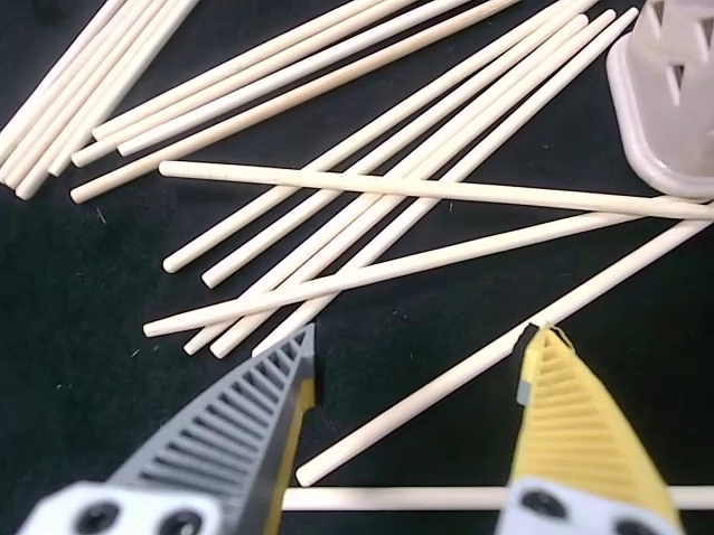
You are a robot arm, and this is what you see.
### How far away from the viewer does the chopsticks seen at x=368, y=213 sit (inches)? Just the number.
7

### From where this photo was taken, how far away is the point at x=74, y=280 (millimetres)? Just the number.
180

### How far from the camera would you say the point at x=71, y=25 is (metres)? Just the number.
0.21

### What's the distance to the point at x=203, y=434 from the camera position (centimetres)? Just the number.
9

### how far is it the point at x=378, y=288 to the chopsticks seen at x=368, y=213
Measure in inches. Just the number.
1

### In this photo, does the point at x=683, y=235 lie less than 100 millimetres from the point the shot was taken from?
no

